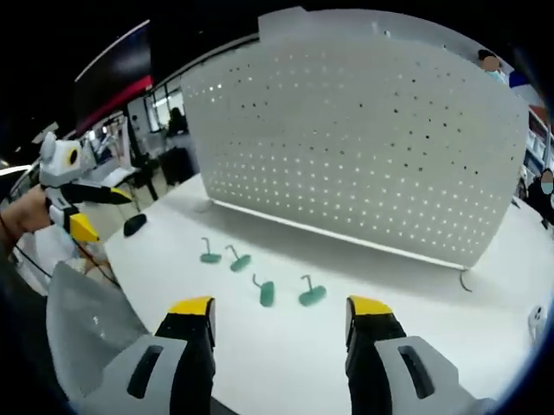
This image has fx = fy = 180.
> Hey, which is nearer the camera, the surface at (202, 116) or the surface at (168, 158)?
a. the surface at (202, 116)
b. the surface at (168, 158)
a. the surface at (202, 116)
> Is the surface at (370, 102) further away from the camera than the surface at (305, 148)?
a. Yes
b. No
b. No
> Please identify which of the surface at (277, 98) and the surface at (280, 166) is nearest the camera.
a. the surface at (280, 166)
b. the surface at (277, 98)
b. the surface at (277, 98)
> What's the camera depth reading for the surface at (324, 174)?
a. 30.1 centimeters
b. 13.7 centimeters
a. 30.1 centimeters
